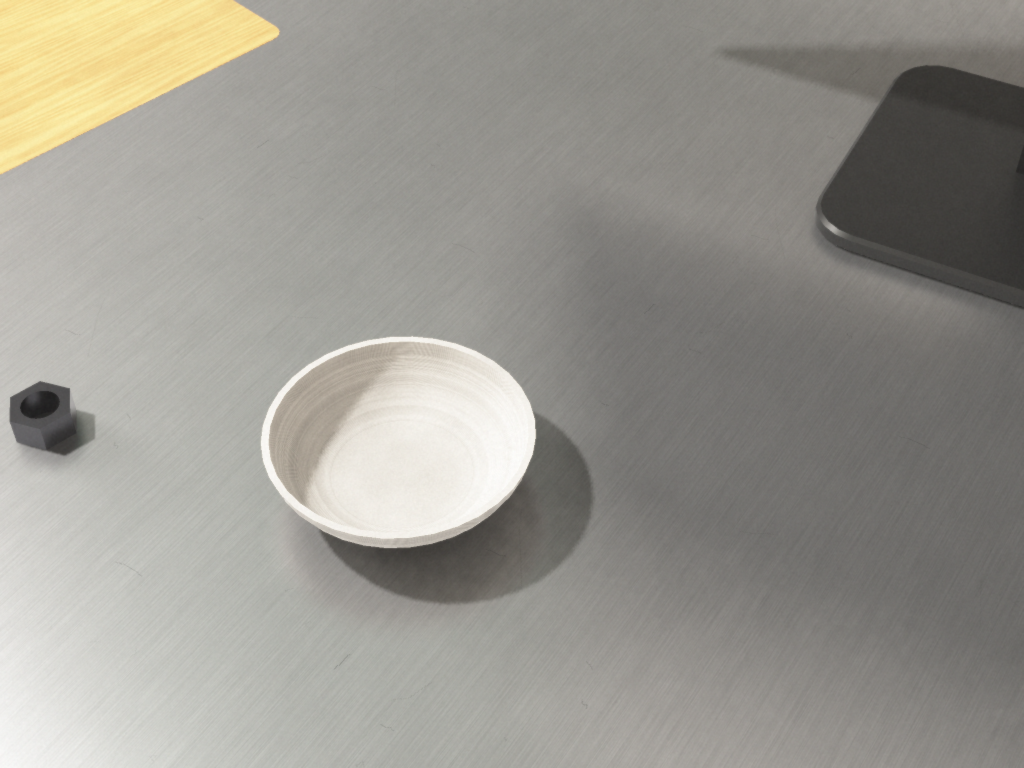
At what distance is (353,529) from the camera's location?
58.1 centimetres

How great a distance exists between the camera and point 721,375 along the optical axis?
68.3 cm

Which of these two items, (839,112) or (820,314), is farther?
(839,112)

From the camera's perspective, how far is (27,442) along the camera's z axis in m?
0.65

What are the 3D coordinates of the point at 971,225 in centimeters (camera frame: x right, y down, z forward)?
(22.8, -7.8, 74.2)

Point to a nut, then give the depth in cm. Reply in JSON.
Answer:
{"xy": [38, 405], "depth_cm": 66.2}

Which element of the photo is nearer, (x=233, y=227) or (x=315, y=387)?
(x=315, y=387)

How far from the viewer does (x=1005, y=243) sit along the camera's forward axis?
73.2cm

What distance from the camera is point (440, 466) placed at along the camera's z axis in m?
0.64

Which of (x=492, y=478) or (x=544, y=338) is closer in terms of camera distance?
(x=492, y=478)

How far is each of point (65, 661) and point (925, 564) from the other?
0.34 metres

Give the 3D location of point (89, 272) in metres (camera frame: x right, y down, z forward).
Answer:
(-0.207, -0.055, 0.733)

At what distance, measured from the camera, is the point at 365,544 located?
588 millimetres

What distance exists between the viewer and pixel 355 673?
570 mm

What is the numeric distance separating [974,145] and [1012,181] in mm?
33

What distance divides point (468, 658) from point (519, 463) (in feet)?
0.28

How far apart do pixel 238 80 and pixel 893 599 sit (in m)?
0.47

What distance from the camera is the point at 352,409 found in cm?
65.5
